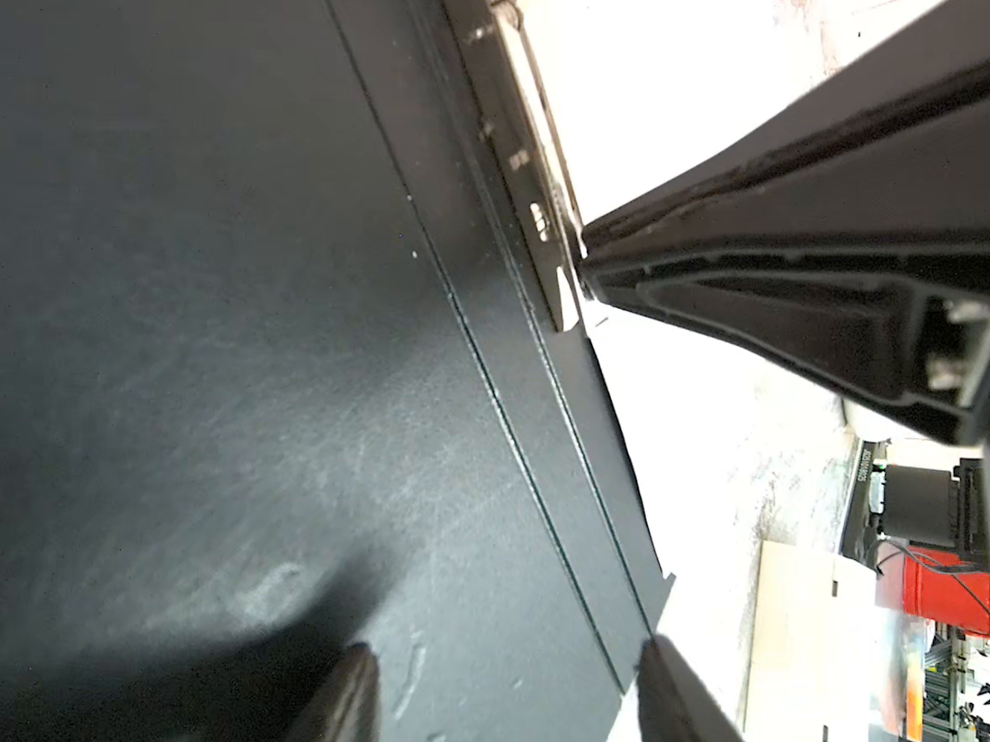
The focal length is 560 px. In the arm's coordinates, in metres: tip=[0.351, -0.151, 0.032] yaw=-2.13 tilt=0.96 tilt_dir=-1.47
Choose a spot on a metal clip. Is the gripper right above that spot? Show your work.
Metal clip: pixel (504, 54)
Where the gripper would land: (419, 638)
Offset right in the picture ~ 0.009 m
Offset up in the picture ~ 0.107 m
Picture right, in the arm's axes = (cos(yaw), sin(yaw)) = (cos(-2.13), sin(-2.13)) = (-0.531, -0.848)
Picture up, in the arm's axes = (-sin(yaw), cos(yaw)) = (0.848, -0.531)
Move = offset right * picture right + offset up * picture up = 0.009 * (-0.531, -0.848) + 0.107 * (0.848, -0.531) = (0.086, -0.064) m
Goal = tip + move = (0.351, -0.151) + (0.086, -0.064) = (0.437, -0.215) m
Distance to move = sqrt(0.086**2 + (-0.064)**2) = 0.107 m
Lined up (within 0.02 m)? 0.107 >= 0.02, so no
